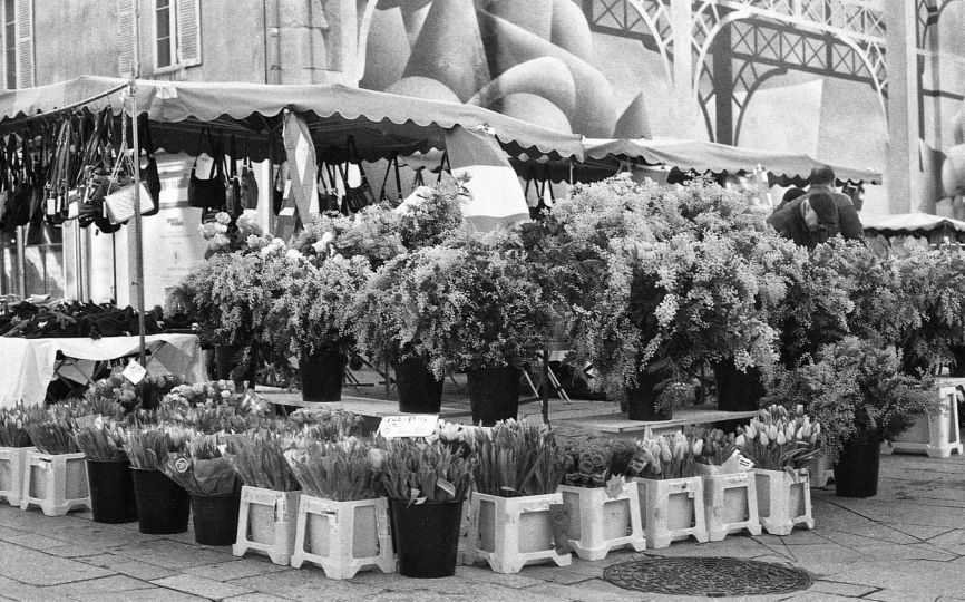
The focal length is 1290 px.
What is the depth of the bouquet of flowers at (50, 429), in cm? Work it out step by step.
Endpoints: (27, 426), (73, 426)
Real size ≈ 25.8 cm
Apparent size = 73 - 27 = 46 px
Depth = focal length × real size / apparent size = 1290 × 25.8 / 46 = 723.5 cm
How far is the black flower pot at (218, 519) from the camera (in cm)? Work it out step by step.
Endpoints: (214, 495), (214, 546)
Real size ≈ 24.5 cm
Apparent size = 546 - 495 = 51 px
Depth = focal length × real size / apparent size = 1290 × 24.5 / 51 = 619.7 cm
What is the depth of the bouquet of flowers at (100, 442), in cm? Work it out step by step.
Endpoints: (74, 439), (123, 439)
Real size ≈ 25.8 cm
Apparent size = 123 - 74 = 49 px
Depth = focal length × real size / apparent size = 1290 × 25.8 / 49 = 679.2 cm
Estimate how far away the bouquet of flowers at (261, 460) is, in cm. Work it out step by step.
Endpoints: (226, 437), (299, 488)
Real size ≈ 40.3 cm
Apparent size = √((299 - 226)² + (488 - 437)²) = 89 px
Depth = focal length × real size / apparent size = 1290 × 40.3 / 89 = 584.1 cm
